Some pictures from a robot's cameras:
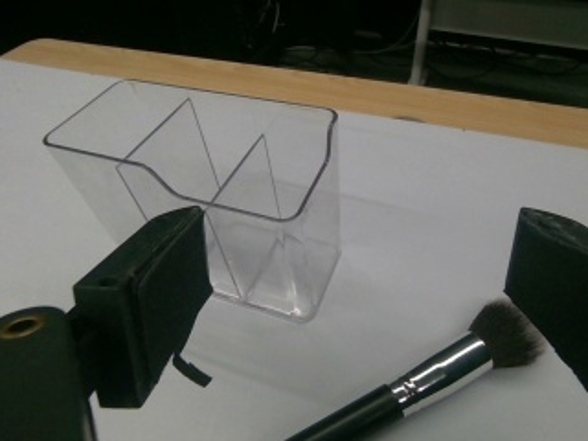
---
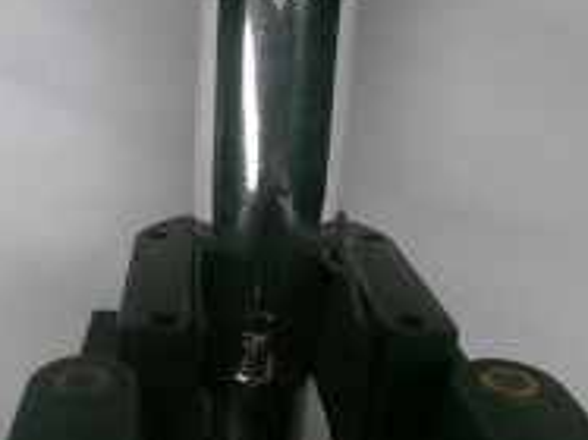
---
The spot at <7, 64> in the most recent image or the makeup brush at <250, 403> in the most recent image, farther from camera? The spot at <7, 64> in the most recent image.
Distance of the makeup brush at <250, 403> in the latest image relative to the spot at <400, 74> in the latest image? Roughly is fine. About 65 mm.
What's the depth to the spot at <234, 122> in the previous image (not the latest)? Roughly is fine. About 218 mm.
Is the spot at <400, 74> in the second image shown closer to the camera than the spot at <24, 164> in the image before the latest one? Yes.
